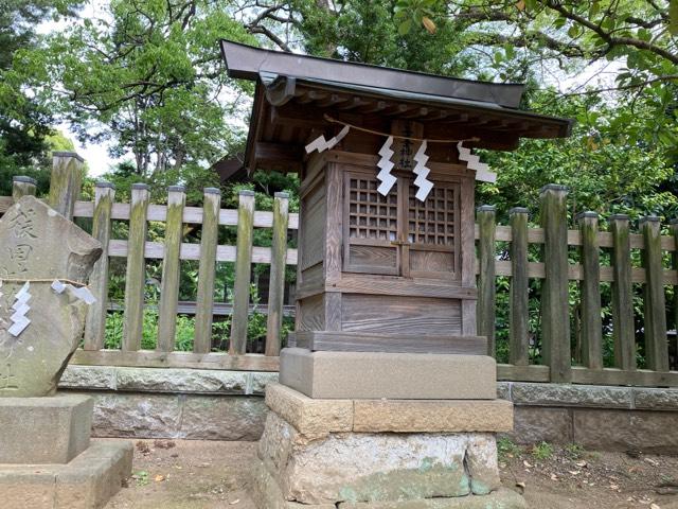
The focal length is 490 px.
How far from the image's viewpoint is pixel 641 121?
17.5 feet

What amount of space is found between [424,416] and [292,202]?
563cm

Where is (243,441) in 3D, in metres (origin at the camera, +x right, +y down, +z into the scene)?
(-0.94, 1.83, 4.80)

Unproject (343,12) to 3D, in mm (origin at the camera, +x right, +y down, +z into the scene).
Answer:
(81, -4103, 8328)

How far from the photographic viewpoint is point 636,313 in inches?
254

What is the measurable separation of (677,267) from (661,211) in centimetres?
213

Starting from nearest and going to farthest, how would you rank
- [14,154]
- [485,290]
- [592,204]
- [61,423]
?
[61,423] < [485,290] < [592,204] < [14,154]

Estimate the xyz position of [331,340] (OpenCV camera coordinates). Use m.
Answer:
(-0.05, 0.56, 3.20)

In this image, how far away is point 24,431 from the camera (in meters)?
3.17

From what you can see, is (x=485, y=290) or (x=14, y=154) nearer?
(x=485, y=290)

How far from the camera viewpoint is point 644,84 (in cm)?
424

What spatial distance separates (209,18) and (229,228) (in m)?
3.98

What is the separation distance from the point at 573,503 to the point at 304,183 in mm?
3288

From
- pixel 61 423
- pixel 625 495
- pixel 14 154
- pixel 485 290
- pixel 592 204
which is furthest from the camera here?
pixel 14 154

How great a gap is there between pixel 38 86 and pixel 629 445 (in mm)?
11575

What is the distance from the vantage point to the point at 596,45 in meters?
4.35

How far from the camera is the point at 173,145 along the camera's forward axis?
1355cm

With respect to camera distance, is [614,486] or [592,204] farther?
[592,204]

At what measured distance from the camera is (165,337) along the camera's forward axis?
4777 mm

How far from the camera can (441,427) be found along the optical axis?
10.1ft

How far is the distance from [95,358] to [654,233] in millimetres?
5776

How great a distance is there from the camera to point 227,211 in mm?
4996

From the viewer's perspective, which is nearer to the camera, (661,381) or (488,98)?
(488,98)
